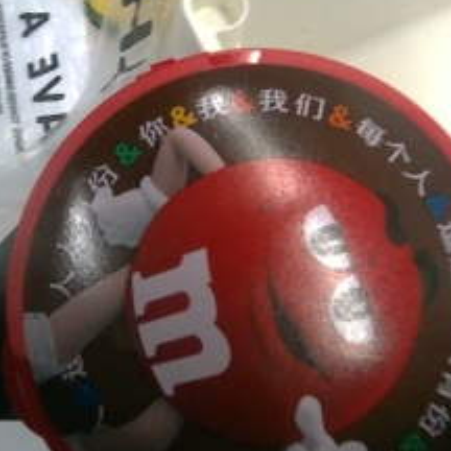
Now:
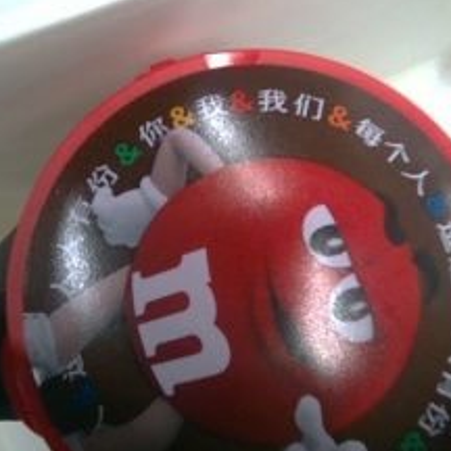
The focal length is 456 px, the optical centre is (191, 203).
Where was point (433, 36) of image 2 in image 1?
out of view
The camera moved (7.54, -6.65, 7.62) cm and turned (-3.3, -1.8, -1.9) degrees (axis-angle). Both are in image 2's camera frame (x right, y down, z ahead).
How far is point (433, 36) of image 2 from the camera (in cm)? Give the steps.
Match in image 1: out of view, so can't triangulate
Estimated depth ≈ 11.6 cm
